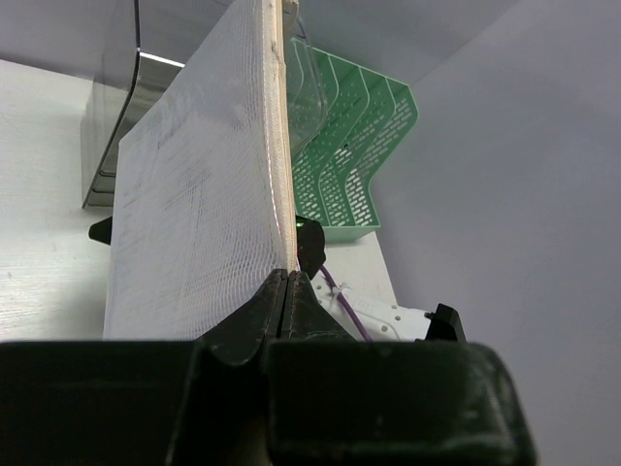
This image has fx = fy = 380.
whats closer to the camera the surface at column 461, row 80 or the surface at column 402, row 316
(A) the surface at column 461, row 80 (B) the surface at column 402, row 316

(B) the surface at column 402, row 316

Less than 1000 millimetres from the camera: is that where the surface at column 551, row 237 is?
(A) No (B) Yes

(B) Yes

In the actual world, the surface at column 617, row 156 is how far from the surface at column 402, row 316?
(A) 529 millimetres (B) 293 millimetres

(A) 529 millimetres

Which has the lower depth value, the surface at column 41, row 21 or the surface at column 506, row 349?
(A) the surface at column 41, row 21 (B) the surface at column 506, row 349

(A) the surface at column 41, row 21

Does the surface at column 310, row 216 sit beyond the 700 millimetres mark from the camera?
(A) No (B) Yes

(B) Yes

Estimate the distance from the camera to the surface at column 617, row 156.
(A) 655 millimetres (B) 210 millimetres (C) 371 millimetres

(A) 655 millimetres

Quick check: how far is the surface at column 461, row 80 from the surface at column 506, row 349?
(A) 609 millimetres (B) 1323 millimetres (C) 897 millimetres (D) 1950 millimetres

(A) 609 millimetres

